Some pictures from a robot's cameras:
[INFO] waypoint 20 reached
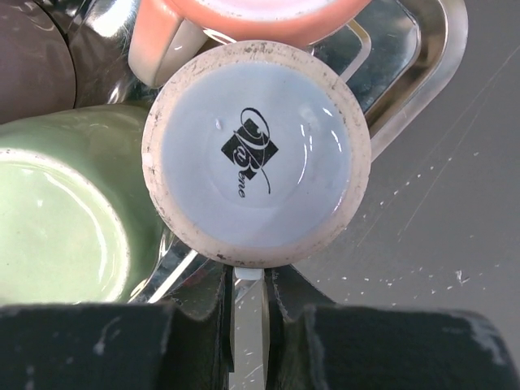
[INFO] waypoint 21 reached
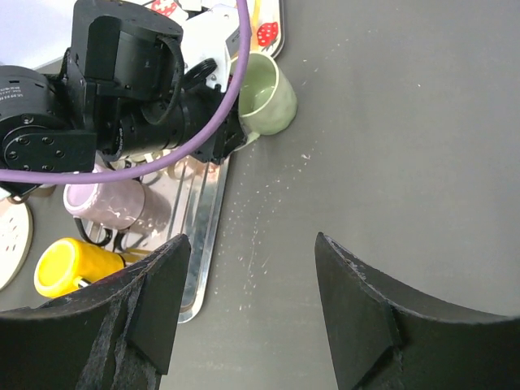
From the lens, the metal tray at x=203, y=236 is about 46.2 cm away.
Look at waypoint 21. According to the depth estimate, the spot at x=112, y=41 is 21.7 cm from the camera.
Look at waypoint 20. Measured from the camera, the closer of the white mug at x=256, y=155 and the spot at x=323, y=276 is the white mug at x=256, y=155.
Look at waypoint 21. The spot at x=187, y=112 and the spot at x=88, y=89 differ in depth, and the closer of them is the spot at x=88, y=89.
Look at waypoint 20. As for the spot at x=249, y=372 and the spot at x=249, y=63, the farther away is the spot at x=249, y=372.
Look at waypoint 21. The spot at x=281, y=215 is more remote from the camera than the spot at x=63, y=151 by 20.3 cm.
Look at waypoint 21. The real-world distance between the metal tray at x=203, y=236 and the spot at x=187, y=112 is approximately 21.1 cm.
